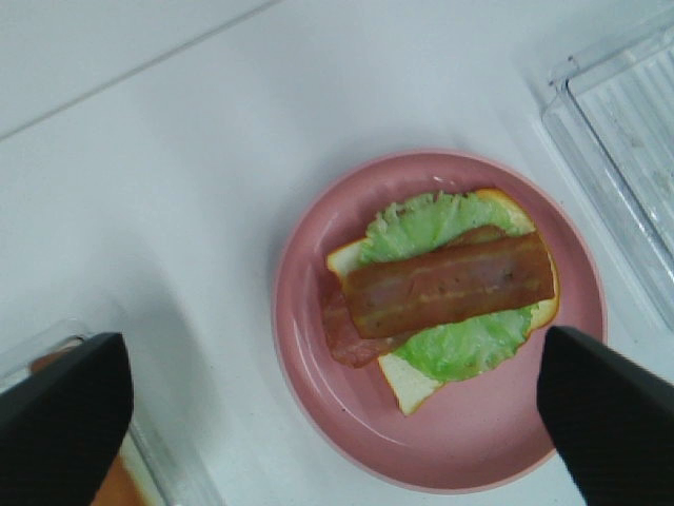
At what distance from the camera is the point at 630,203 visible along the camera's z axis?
321 mm

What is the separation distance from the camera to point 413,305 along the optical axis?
1.049ft

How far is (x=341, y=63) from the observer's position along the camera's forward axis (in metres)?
0.379

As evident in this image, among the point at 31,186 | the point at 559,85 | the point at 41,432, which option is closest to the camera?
the point at 41,432

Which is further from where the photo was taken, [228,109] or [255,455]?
[228,109]

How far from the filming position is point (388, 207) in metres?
0.338

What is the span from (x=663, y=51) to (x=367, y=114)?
225 millimetres

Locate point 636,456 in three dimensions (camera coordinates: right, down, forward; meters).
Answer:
(0.051, 0.038, 0.088)

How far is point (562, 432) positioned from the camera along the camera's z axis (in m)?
0.112

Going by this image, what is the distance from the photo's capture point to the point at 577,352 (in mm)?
105

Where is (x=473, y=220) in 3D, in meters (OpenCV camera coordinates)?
(0.088, -0.006, 0.330)

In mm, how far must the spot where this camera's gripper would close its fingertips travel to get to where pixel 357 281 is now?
204

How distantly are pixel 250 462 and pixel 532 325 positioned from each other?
0.659 feet

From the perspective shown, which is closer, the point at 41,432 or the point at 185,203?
the point at 41,432

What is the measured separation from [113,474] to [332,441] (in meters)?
0.136

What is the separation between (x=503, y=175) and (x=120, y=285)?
26.5 centimetres

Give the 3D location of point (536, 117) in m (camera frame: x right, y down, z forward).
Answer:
(0.145, -0.081, 0.377)

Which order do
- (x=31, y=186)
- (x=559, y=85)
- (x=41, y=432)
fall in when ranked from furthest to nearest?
1. (x=31, y=186)
2. (x=559, y=85)
3. (x=41, y=432)

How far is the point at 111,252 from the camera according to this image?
0.357 metres

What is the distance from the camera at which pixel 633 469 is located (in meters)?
0.089

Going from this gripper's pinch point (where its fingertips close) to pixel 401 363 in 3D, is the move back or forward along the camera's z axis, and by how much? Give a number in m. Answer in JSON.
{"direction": "forward", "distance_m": 0.203}

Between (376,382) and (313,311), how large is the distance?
0.062 meters

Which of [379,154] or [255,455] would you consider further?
[379,154]

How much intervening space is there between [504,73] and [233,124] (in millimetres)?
200

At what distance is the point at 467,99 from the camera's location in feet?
1.237

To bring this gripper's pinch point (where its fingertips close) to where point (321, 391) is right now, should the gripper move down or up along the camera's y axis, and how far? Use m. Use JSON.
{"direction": "down", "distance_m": 0.071}

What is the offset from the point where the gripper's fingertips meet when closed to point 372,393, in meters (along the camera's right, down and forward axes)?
(0.024, 0.075, 0.218)
